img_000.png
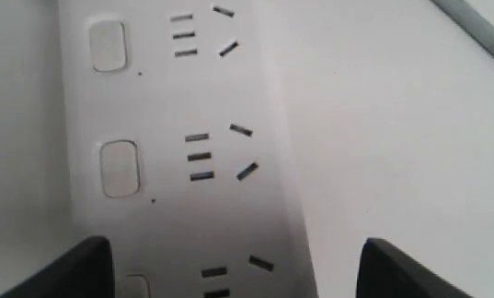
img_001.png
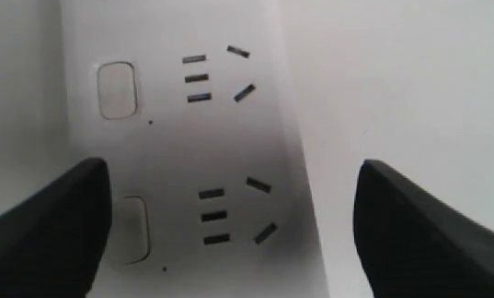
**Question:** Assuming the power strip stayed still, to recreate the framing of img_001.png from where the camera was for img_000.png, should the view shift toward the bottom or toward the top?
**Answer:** toward the bottom

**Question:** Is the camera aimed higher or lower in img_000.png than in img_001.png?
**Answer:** higher

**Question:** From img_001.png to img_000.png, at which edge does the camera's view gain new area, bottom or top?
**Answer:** top

